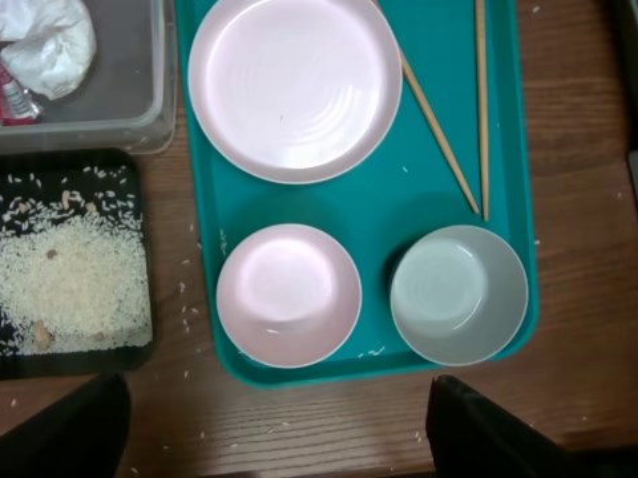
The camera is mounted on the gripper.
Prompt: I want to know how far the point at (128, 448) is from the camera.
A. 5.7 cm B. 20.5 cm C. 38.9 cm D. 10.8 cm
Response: C

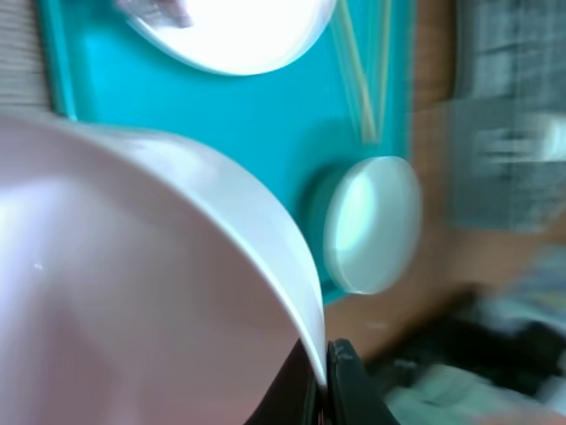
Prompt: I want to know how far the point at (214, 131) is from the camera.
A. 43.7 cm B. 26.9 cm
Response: B

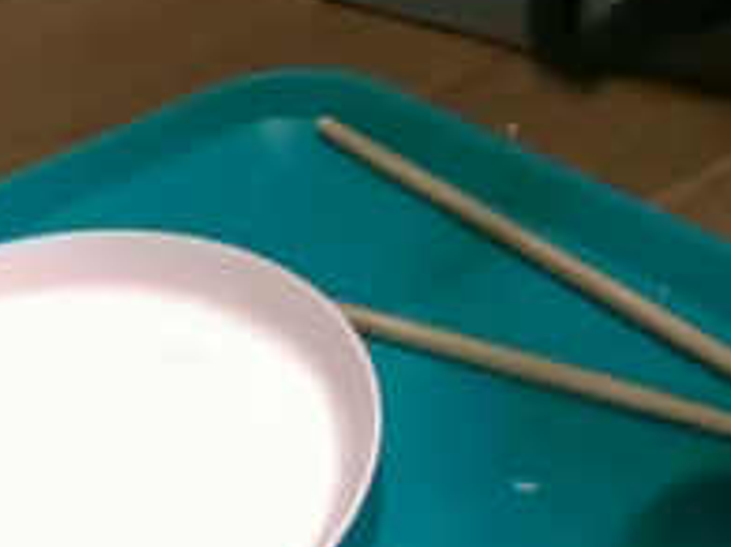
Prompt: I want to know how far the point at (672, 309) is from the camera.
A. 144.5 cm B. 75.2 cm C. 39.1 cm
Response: C

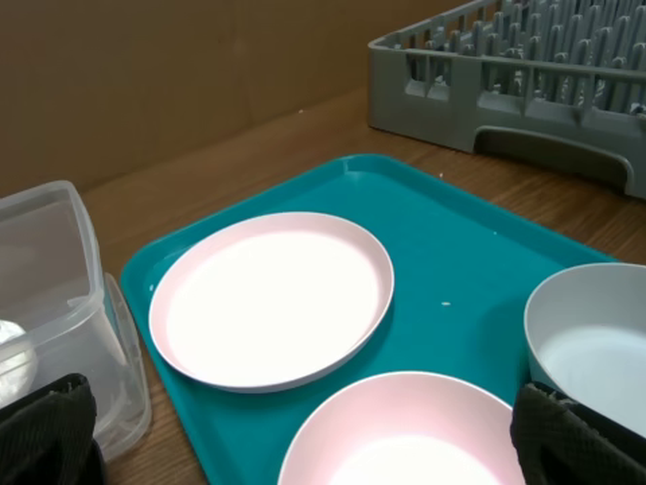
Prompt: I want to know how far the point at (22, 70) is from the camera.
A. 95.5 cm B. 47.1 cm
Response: B

